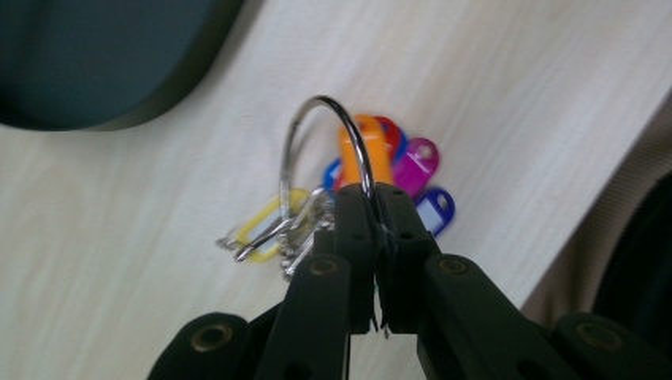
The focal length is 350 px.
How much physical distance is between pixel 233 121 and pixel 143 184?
6.0 cm

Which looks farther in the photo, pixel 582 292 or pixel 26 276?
pixel 582 292

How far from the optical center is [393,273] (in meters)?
0.080

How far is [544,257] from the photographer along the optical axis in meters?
0.183

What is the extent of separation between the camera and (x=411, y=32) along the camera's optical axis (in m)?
0.168

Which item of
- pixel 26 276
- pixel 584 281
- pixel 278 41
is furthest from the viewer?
pixel 584 281

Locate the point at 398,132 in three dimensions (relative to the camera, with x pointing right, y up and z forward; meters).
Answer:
(0.031, 0.029, 0.170)

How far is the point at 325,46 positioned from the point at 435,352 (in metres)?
0.146

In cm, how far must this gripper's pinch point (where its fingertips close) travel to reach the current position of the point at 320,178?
7.0

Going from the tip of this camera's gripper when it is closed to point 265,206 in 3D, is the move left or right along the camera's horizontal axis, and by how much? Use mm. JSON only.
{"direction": "left", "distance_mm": 47}

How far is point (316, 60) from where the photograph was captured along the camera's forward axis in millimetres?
171

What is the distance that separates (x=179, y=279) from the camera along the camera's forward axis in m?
0.190

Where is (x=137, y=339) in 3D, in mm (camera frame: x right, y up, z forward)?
(-114, -86, 196)

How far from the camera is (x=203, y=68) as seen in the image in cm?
16.6

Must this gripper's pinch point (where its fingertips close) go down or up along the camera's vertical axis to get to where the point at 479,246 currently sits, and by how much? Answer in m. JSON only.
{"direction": "down", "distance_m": 0.023}

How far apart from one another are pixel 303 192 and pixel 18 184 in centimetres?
15.2

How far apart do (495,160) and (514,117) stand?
0.023 meters

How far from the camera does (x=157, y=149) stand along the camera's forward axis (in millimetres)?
178

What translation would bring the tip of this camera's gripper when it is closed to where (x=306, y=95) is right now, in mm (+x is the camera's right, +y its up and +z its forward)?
(-24, 55, 60)

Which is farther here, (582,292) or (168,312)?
(582,292)

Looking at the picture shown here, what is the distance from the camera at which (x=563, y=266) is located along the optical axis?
10.12 inches

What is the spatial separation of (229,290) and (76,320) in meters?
0.091

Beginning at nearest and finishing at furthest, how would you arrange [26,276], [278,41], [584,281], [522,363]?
[522,363] < [278,41] < [26,276] < [584,281]

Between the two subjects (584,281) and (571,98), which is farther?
(584,281)

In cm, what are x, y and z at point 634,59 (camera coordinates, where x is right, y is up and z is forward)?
(14.7, 6.5, 16.8)

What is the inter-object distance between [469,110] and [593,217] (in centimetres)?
14.5

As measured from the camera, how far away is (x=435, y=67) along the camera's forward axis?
17.0cm
